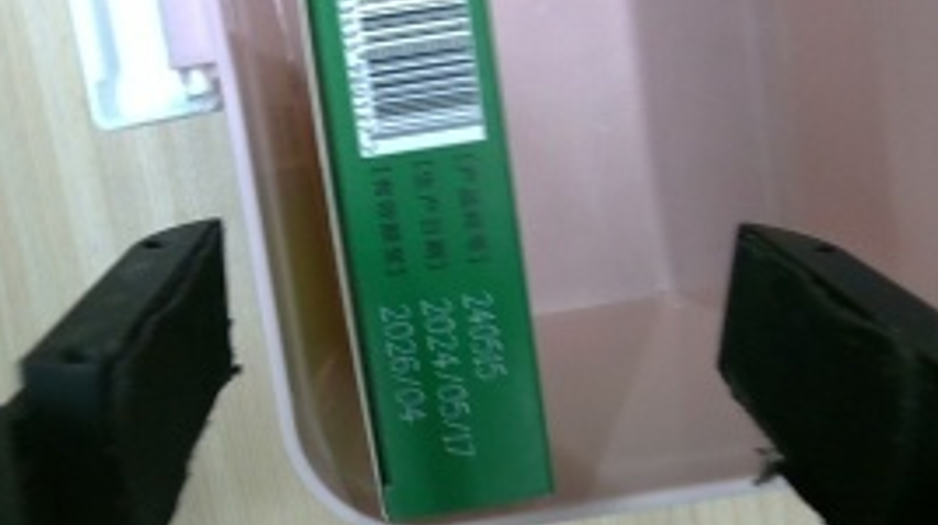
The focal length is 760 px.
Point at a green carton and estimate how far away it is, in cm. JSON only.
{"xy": [428, 215], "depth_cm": 12.0}
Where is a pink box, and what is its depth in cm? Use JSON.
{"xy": [894, 68], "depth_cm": 19.7}
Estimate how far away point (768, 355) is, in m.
0.09
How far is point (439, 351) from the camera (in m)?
0.12
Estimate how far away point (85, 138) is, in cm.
26.4
